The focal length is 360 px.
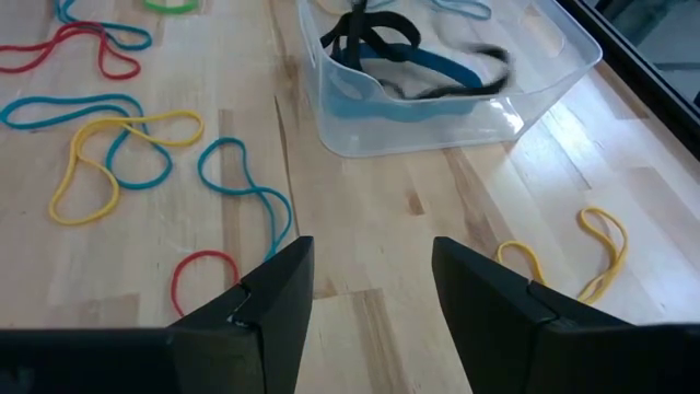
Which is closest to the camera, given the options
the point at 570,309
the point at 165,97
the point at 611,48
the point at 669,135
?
the point at 570,309

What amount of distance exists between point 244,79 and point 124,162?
0.372 feet

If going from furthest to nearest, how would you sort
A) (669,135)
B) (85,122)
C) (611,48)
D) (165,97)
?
(611,48) → (669,135) → (165,97) → (85,122)

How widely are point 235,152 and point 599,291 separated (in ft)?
0.849

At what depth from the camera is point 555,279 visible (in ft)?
0.750

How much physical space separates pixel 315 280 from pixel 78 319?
122mm

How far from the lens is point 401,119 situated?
0.271 meters

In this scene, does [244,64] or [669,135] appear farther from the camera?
[669,135]

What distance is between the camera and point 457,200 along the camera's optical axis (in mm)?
253

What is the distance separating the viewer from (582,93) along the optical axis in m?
0.348

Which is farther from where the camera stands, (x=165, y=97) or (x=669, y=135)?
(x=669, y=135)

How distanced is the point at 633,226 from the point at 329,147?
0.769ft

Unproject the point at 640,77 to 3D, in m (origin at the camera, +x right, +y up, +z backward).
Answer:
(0.298, 0.121, -0.357)

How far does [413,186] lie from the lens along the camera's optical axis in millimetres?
254

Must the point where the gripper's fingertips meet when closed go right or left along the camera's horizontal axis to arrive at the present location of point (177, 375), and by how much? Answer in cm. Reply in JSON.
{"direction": "left", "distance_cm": 2.7}

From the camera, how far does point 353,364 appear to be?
18.4cm

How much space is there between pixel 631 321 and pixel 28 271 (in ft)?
1.146

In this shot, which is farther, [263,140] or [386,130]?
[386,130]

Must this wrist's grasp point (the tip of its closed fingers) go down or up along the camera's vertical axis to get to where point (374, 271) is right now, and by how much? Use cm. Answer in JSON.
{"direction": "down", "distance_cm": 2.7}

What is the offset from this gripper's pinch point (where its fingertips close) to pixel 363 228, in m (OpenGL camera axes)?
(0.000, -0.002, -0.121)

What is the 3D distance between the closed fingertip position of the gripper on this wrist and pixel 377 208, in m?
0.131

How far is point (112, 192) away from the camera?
0.219 metres

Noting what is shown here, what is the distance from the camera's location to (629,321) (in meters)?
0.219

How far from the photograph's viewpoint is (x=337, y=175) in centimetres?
25.0

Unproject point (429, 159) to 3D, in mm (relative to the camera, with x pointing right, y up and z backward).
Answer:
(63, 29, -271)

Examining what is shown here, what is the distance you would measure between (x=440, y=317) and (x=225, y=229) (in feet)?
0.450

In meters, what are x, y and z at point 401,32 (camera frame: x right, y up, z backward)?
(0.047, 0.141, -0.304)
